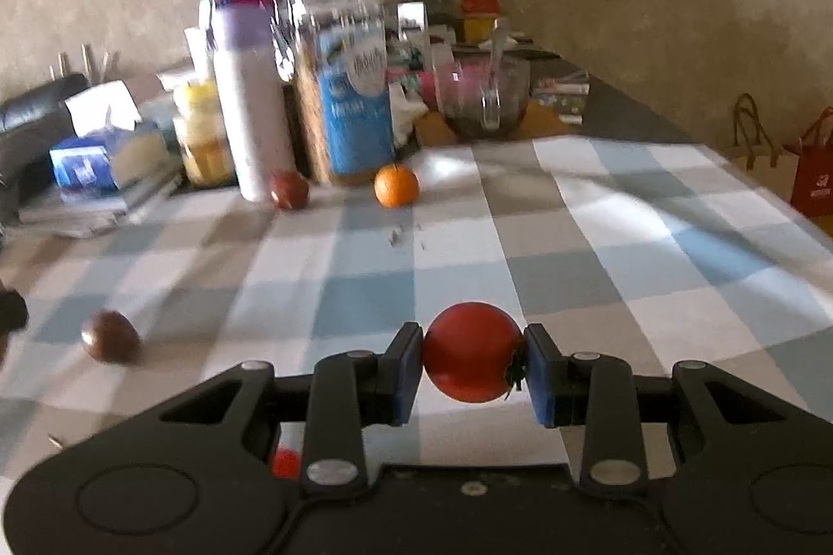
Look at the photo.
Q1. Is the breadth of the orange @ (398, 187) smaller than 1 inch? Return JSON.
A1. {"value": false}

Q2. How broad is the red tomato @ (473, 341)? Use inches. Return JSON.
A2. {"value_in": 1.0}

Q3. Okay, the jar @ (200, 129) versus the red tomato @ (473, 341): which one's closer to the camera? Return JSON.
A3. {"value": "red tomato"}

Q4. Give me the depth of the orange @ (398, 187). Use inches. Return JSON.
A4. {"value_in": 16.0}

